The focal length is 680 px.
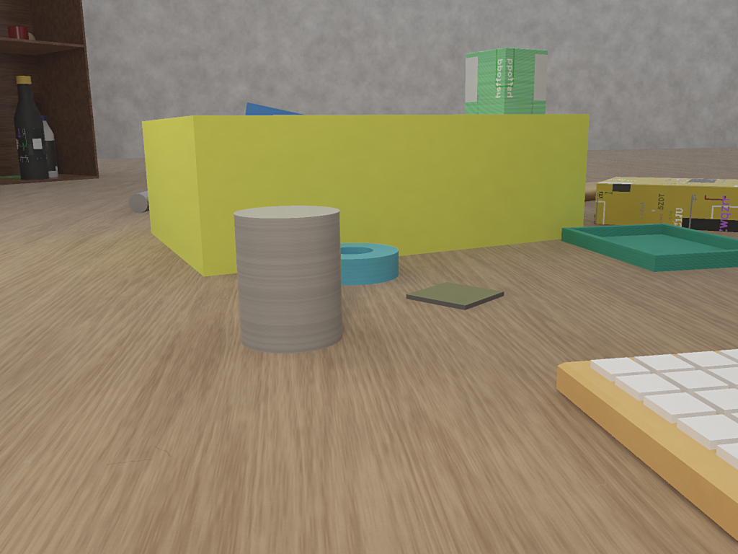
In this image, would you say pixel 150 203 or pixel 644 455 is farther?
pixel 150 203

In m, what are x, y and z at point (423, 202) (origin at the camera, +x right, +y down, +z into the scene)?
(0.048, -0.065, 0.591)

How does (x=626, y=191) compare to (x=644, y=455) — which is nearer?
(x=644, y=455)

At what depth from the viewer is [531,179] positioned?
0.639m

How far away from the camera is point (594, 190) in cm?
99.0

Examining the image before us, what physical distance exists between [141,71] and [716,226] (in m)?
2.667

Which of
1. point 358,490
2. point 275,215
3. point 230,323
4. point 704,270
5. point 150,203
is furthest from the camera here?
point 150,203

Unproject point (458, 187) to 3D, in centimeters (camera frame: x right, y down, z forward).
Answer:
(8.0, -8.0, 60.4)

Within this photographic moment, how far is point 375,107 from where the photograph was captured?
9.855 feet

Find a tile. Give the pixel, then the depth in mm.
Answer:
[455,295], 436 mm

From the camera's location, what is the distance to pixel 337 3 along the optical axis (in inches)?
114.00

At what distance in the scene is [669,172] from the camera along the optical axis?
1.599m

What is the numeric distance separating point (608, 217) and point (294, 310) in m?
0.527

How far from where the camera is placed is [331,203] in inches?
21.78

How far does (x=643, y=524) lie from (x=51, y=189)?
4.544 feet

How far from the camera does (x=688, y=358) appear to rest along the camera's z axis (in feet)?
0.888

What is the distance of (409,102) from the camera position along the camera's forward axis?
3.016 metres

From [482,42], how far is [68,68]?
1.902 m
